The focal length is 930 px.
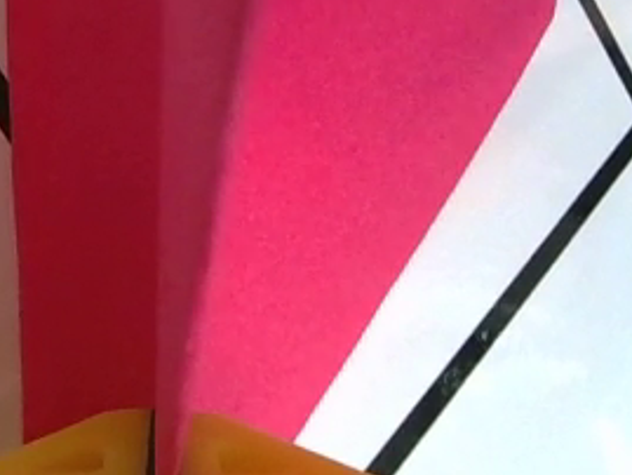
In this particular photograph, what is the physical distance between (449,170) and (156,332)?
0.184 ft

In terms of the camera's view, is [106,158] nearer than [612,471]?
Yes

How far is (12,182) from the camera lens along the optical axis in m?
0.10

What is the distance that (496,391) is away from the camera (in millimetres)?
146

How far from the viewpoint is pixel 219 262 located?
4.13 inches

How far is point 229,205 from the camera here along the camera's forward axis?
4.16 inches

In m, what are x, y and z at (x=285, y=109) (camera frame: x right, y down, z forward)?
(-0.004, -0.015, 0.112)

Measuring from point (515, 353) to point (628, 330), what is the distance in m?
0.03

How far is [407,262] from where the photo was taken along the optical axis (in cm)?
13.4

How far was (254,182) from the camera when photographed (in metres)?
0.11

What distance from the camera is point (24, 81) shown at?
3.78 inches

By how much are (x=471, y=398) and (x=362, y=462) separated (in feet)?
0.07

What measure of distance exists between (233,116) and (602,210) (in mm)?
82

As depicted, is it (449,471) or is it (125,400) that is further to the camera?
(449,471)

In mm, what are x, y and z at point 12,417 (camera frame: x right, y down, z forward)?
(-32, 19, 98)

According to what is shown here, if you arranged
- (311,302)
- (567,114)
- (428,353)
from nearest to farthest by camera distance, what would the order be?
(311,302) → (428,353) → (567,114)

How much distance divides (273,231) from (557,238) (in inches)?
2.48

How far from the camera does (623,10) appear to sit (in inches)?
6.83

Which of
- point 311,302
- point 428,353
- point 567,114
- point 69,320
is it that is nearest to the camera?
point 69,320

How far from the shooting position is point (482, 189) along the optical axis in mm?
147

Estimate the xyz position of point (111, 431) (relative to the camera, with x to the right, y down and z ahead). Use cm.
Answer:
(-1.9, 1.8, 8.5)

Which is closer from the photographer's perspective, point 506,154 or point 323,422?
point 323,422

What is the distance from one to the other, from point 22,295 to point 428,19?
2.66 inches
